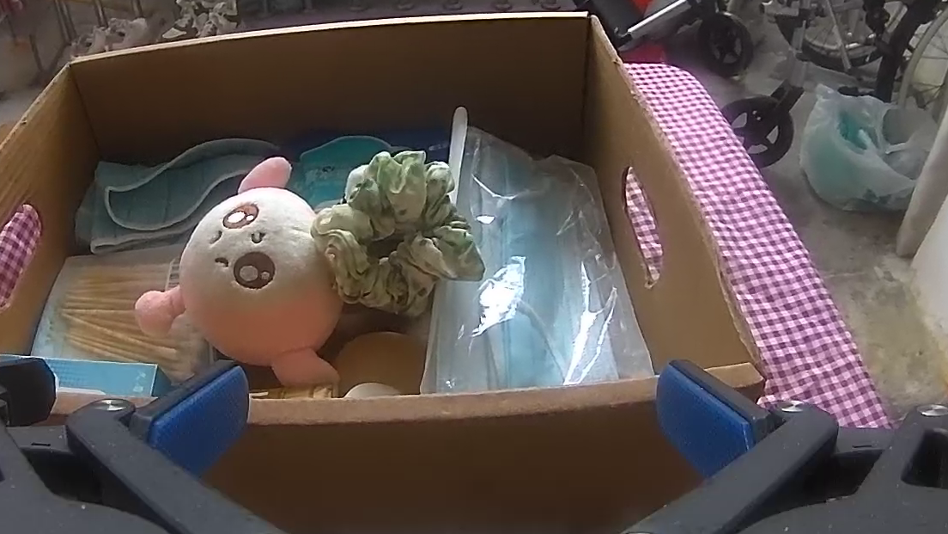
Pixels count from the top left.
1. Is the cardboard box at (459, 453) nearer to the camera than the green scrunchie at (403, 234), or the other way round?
the cardboard box
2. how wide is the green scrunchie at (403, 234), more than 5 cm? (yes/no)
yes
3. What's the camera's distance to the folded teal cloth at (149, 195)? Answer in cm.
~39.3 cm
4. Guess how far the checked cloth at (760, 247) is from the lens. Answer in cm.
~39.0 cm
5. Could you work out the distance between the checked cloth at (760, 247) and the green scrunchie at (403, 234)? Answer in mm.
~236 mm
